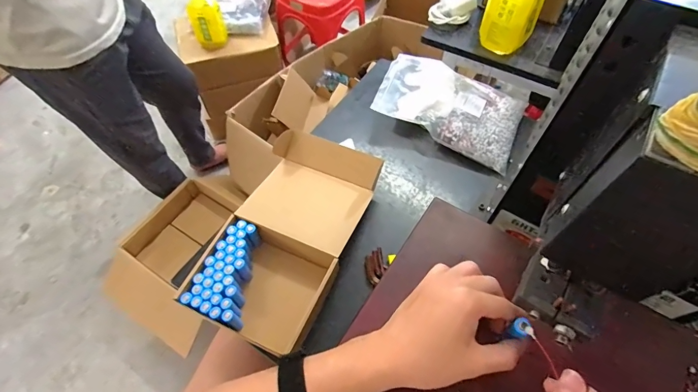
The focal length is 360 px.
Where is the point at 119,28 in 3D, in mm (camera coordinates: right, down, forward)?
(-483, -353, 768)

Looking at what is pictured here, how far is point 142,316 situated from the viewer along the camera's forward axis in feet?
3.90

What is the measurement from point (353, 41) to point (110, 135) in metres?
0.82

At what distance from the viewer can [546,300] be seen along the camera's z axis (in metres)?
0.28

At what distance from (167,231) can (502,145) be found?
1.02 m

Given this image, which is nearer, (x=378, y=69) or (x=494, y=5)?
(x=494, y=5)

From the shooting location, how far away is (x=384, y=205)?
0.59 metres

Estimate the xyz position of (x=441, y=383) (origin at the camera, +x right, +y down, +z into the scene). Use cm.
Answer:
(7.4, 15.1, 29.3)

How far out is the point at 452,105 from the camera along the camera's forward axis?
63.5 cm

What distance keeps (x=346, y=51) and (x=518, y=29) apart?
736 mm

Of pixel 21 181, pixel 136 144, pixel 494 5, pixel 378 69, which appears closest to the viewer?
pixel 494 5

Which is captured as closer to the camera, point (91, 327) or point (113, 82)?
point (113, 82)

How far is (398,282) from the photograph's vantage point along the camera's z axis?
37.5 cm

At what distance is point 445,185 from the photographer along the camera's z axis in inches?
23.63

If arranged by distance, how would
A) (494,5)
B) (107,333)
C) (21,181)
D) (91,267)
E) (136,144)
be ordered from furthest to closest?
(21,181)
(91,267)
(107,333)
(136,144)
(494,5)

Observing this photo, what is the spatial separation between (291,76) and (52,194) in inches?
44.51

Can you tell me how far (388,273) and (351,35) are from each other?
1103mm

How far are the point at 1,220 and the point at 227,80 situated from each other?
0.97 metres

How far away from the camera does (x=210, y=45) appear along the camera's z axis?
4.417 feet

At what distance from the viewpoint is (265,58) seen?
1.39 metres

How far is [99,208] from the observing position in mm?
1421

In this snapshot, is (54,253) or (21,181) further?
(21,181)

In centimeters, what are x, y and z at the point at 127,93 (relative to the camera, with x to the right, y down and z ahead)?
(-52.7, -24.5, 86.8)
